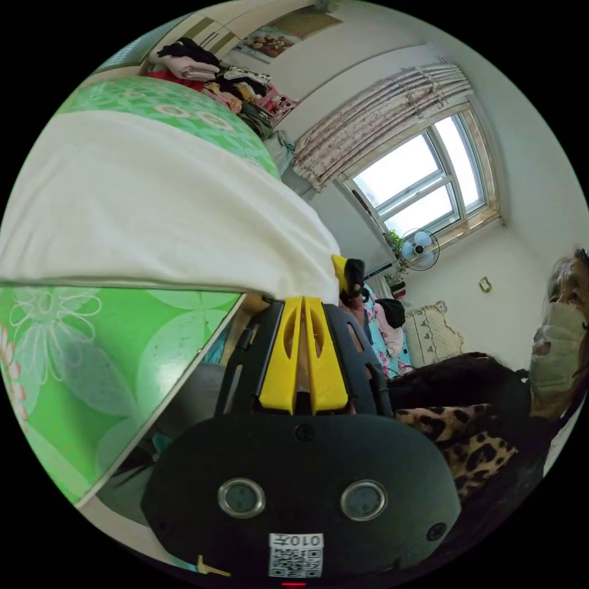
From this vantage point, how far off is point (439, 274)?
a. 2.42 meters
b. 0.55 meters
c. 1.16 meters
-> a.
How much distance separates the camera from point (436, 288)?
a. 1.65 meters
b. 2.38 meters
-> b.
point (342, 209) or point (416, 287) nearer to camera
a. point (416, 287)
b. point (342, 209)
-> b.
